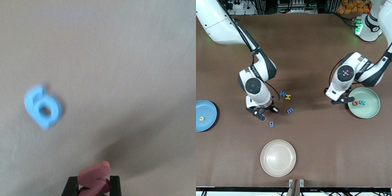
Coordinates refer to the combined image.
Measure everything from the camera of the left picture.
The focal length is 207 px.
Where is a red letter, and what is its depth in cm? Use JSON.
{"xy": [94, 174], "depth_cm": 14.2}
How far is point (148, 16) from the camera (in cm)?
16.2
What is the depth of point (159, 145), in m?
0.176
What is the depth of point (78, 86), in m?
0.175
